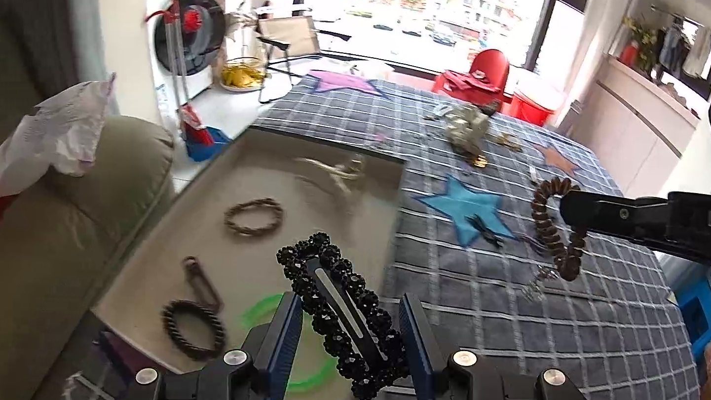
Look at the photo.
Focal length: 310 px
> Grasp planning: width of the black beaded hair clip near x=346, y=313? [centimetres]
2.9 centimetres, roughly.
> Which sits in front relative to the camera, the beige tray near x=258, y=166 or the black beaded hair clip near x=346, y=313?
The black beaded hair clip, it seems.
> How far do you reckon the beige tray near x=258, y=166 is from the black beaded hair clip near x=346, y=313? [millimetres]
They're about 280 millimetres apart.
